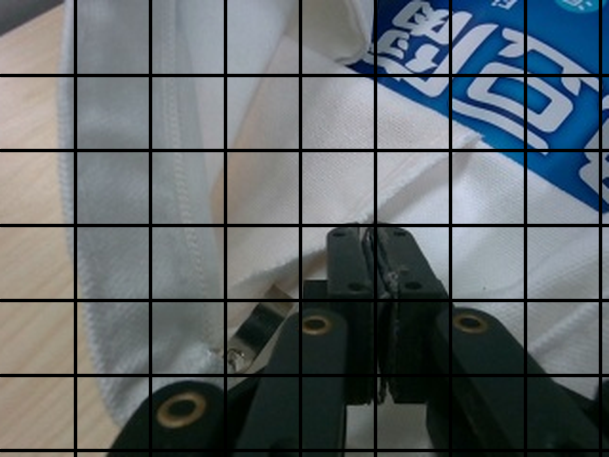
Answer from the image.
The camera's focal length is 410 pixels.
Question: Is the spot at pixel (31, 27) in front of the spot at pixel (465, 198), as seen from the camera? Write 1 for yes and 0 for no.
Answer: 0

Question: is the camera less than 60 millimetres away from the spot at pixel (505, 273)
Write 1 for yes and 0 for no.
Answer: 0

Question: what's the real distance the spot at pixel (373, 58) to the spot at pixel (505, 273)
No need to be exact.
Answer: 92 millimetres

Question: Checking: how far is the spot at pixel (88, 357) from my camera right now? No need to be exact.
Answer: 185 millimetres

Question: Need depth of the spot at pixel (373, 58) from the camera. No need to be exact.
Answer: 150 millimetres

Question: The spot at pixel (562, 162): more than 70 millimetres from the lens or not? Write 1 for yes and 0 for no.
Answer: 1

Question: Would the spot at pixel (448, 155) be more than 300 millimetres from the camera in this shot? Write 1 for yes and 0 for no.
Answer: 0

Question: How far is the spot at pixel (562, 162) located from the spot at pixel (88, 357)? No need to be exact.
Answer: 198 millimetres

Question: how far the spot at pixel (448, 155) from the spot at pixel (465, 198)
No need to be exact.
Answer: 14 millimetres

